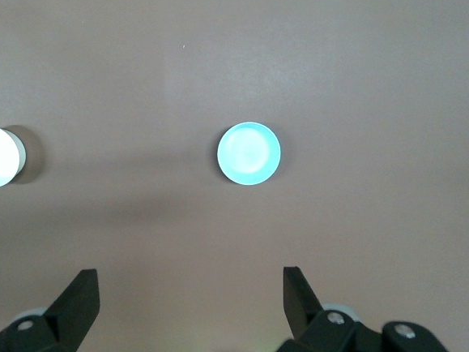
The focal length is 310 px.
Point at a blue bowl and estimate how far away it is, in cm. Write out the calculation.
Pixel: (248, 151)
Endpoints: (226, 175), (272, 130)
Span in the image = √((272 - 226)² + (175 - 130)²) = 64 px
Actual span ≈ 12.3 cm
Depth = focal length · actual span / span in the image = 310 · 12.3 / 64 = 59.6 cm
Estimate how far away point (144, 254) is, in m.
0.667
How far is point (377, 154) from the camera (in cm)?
63.6
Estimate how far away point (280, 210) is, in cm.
65.5
